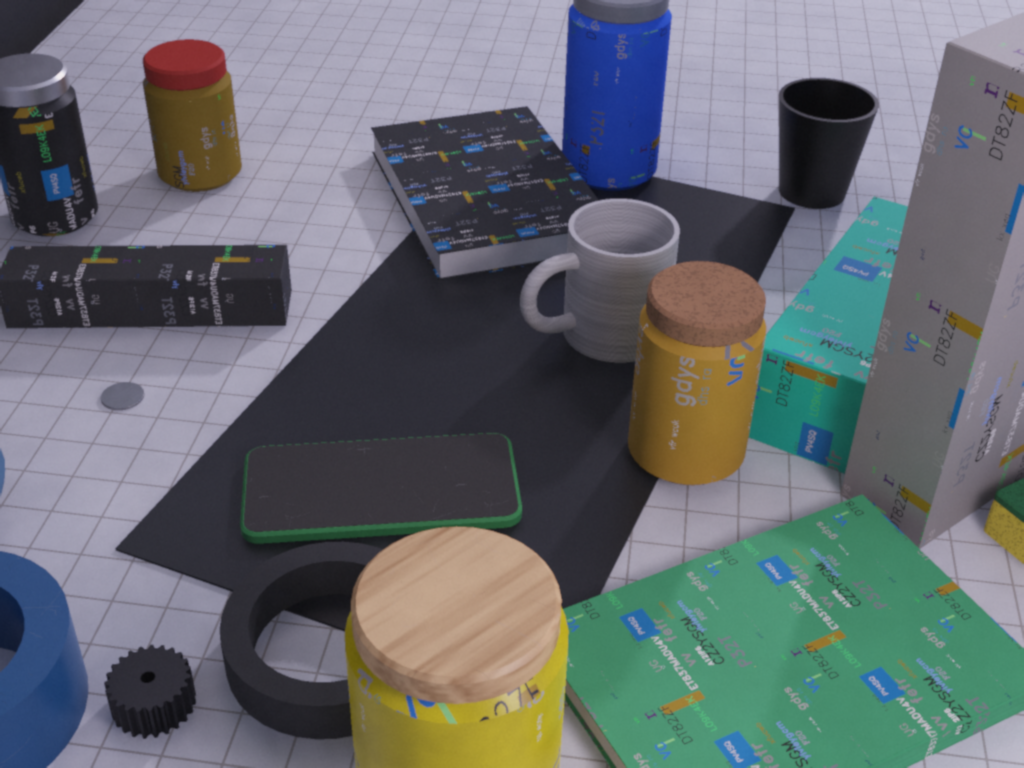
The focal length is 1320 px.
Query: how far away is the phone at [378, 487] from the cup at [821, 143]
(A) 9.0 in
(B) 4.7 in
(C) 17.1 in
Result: (C)
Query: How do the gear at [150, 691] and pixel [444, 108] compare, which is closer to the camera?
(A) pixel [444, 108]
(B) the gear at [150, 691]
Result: (B)
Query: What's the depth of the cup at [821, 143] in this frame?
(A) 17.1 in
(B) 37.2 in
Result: (B)
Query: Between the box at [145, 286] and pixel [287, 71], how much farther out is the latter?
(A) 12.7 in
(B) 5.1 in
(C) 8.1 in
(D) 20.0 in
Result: (A)
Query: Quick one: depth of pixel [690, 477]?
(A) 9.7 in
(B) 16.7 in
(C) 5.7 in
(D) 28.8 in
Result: (D)
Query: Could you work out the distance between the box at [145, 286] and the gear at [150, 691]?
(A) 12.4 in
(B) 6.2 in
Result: (A)
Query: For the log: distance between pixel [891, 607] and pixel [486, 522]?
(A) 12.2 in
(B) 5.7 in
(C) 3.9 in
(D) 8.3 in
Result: (D)
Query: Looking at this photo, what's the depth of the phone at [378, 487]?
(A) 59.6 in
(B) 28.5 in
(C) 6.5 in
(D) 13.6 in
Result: (B)
